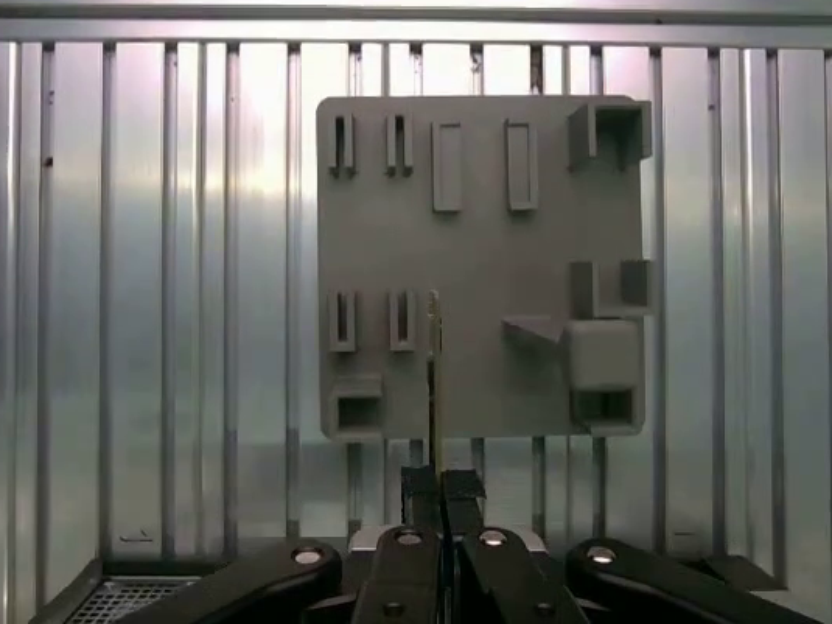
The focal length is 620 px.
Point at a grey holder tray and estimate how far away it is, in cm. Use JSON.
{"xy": [496, 203], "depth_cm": 39.2}
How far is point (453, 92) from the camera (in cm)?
40.2
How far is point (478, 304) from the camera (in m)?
0.392
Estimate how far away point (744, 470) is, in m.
0.401
